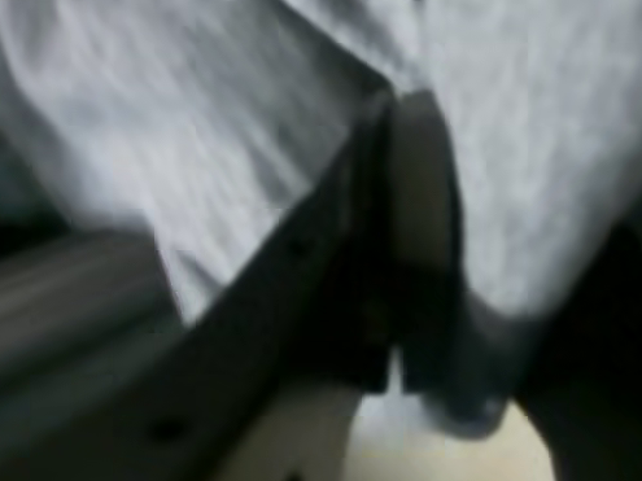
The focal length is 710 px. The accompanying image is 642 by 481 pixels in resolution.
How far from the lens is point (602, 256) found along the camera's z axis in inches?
3.27

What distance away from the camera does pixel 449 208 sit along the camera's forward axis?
3.66 inches

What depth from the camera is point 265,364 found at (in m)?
0.069

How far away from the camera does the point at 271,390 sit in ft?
0.220

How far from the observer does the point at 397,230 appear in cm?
9.5

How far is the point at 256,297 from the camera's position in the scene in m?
0.079

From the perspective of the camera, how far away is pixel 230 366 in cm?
7.0

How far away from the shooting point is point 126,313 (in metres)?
0.268
